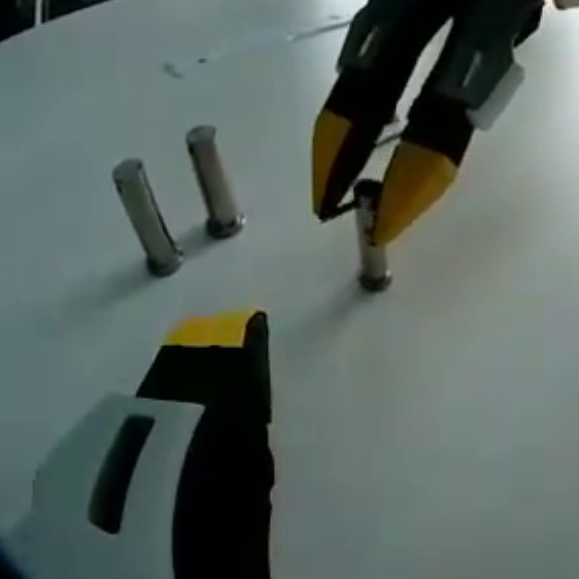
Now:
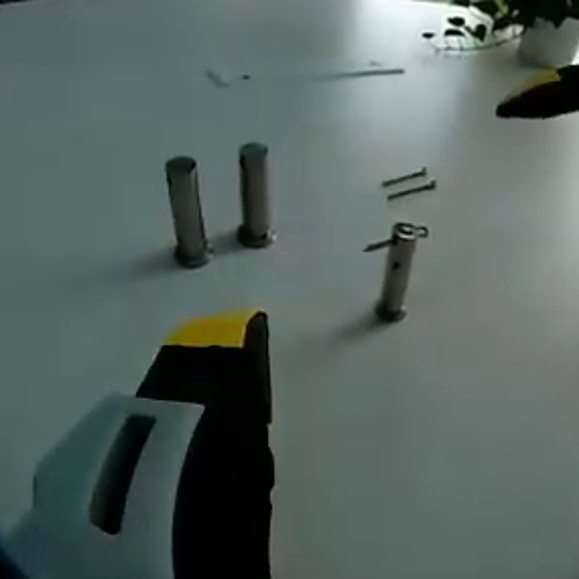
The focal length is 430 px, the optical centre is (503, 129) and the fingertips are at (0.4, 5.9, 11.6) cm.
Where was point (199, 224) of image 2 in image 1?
[161, 227]
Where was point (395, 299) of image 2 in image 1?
[377, 265]
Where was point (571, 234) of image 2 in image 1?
[558, 162]
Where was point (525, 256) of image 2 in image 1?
[512, 191]
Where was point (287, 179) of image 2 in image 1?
[251, 157]
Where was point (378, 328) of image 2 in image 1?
[365, 298]
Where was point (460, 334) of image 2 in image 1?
[453, 290]
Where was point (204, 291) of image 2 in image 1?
[179, 297]
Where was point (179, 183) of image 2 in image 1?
[130, 189]
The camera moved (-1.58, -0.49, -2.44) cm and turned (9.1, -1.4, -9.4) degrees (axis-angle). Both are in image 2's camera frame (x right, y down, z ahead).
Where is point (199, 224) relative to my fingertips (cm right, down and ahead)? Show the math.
Same point in image 1: (161, 227)
Lens distortion: too large to triangulate
Estimated depth ≈ 19.6 cm
Right of the camera ≈ -17.3 cm
Down from the camera ≈ 5.4 cm
Offset = (right, down, depth) - fingertips = (-17.3, 5.4, 19.6) - (0.4, 5.9, 11.6) = (-17.7, -0.5, 8.0) cm
Would the fingertips close on that exact spot? no
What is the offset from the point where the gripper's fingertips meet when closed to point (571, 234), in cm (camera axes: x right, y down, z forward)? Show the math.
Same point in image 1: (558, 162)
Lens distortion: too large to triangulate
Estimated depth ≈ 36.2 cm
Right of the camera ≈ 6.0 cm
Down from the camera ≈ 9.1 cm
Offset = (right, down, depth) - fingertips = (6.0, 9.1, 36.2) - (0.4, 5.9, 11.6) = (5.6, 3.2, 24.6) cm
Would the fingertips close on that exact spot? no
